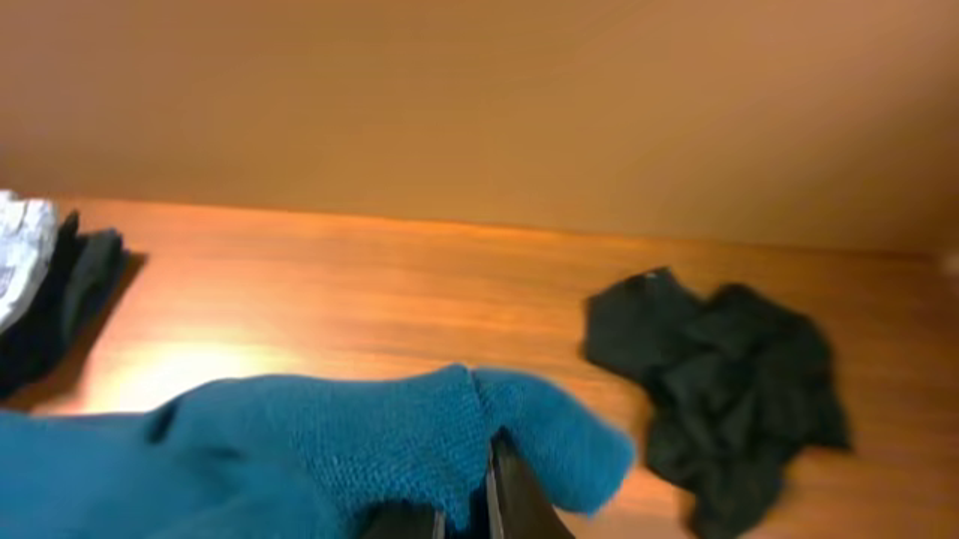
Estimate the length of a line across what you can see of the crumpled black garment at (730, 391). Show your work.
True size ≈ 28.8 cm
Opposite edges: (658, 269), (783, 482)
Size in the image = √((783 - 658)² + (482 - 269)²) = 247 px
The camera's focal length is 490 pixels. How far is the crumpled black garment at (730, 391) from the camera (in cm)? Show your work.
Distance = focal length × true size / size in the image = 490 × 28.8 / 247 = 57.1 cm
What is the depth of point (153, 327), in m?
0.67
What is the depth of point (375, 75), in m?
0.55
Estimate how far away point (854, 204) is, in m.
0.63
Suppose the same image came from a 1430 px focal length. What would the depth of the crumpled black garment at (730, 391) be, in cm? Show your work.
Distance = focal length × true size / size in the image = 1430 × 28.8 / 247 = 166.7 cm
